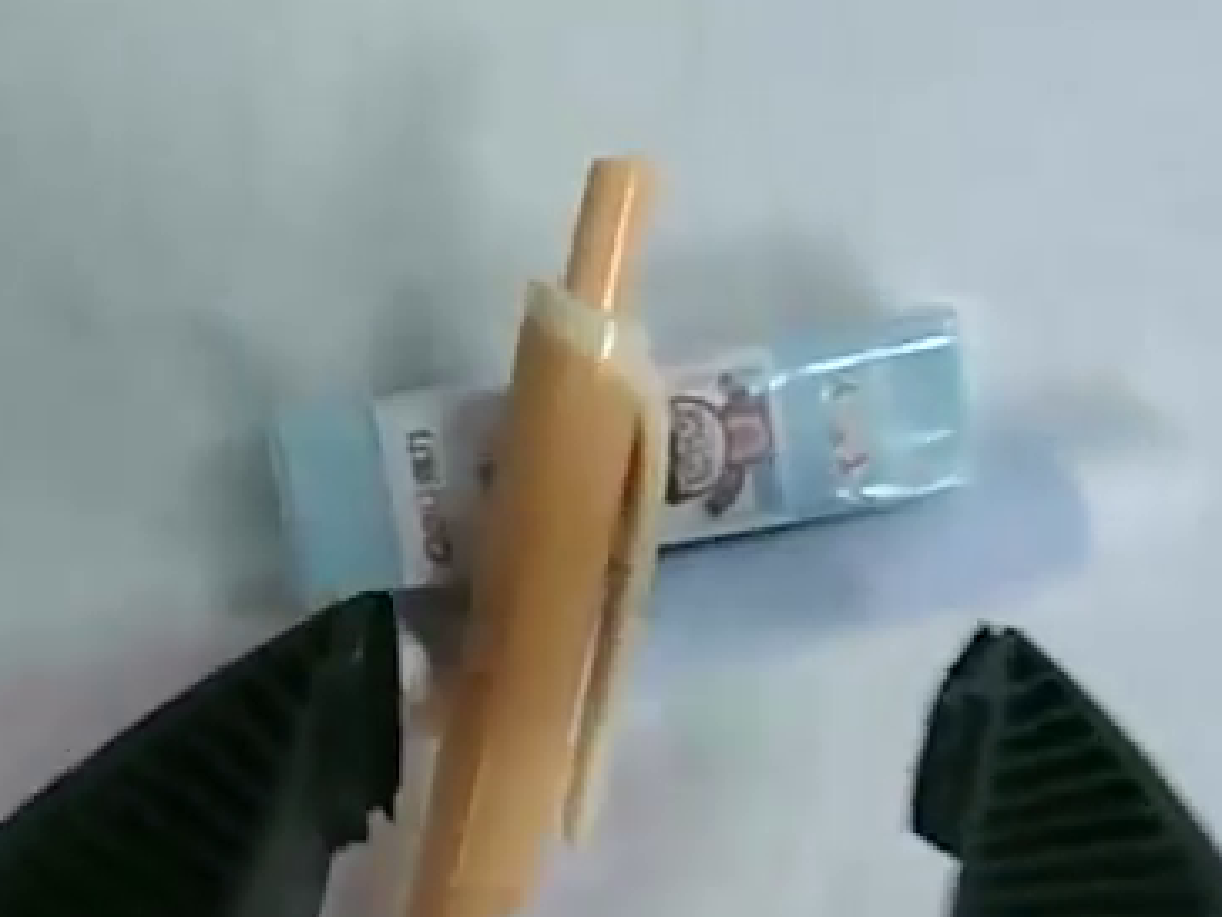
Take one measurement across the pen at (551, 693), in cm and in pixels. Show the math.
Physical size ≈ 1.4 cm
Endpoints: (458, 676), (606, 704)
Size in pixels = √((606 - 458)² + (704 - 676)²) = 151 px
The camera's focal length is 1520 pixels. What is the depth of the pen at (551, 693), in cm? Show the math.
Distance from the camera = focal length × physical size / size in pixels = 1520 × 1.4 / 151 = 14.1 cm
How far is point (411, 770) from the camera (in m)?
0.148
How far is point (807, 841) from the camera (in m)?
0.159
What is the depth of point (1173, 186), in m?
0.145
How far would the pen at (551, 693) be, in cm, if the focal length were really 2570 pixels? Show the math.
Distance from the camera = focal length × physical size / size in pixels = 2570 × 1.4 / 151 = 23.8 cm
